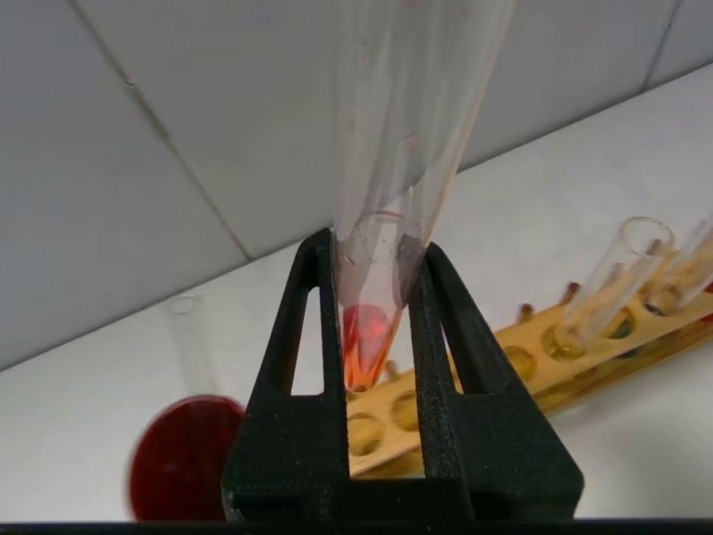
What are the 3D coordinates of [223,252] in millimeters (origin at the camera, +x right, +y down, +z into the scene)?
(-119, -14, 425)

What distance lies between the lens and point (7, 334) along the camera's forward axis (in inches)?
15.77

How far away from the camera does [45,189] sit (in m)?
0.315

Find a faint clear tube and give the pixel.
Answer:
(184, 339)

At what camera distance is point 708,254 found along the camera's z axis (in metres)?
0.278

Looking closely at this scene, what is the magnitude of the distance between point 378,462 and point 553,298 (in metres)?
0.202

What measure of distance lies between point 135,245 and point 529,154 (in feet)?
1.174

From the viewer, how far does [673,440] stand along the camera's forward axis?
309 millimetres

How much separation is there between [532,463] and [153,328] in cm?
41.6

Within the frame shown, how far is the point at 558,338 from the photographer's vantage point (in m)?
0.269

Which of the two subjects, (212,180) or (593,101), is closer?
(212,180)

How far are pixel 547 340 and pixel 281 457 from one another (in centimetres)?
23.1

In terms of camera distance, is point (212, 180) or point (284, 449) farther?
point (212, 180)

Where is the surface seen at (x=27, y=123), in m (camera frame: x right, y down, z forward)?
(-0.201, -0.088, 0.280)

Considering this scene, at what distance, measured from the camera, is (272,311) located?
0.412m

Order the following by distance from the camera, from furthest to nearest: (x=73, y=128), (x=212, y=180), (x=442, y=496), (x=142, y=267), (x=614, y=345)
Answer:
(x=142, y=267) → (x=212, y=180) → (x=73, y=128) → (x=614, y=345) → (x=442, y=496)

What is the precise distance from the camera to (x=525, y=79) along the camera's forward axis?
0.405 m

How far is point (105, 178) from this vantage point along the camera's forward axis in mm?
326
